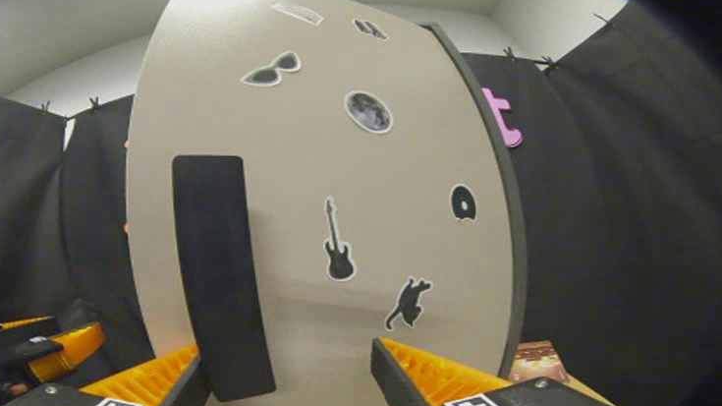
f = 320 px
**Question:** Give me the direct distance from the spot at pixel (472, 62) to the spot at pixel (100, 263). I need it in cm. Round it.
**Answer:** 170 centimeters or so.

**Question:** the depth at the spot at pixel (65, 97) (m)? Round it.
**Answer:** The camera is 1.38 meters from the spot at pixel (65, 97).

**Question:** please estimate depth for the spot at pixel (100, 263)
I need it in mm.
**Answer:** Close to 742 millimeters.

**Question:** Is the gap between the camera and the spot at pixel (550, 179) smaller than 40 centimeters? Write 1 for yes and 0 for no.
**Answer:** 0

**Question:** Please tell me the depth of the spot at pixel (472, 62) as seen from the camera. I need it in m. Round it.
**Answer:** Estimated at 1.19 meters.

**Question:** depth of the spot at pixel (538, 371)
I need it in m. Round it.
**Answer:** Looks like 0.55 meters.

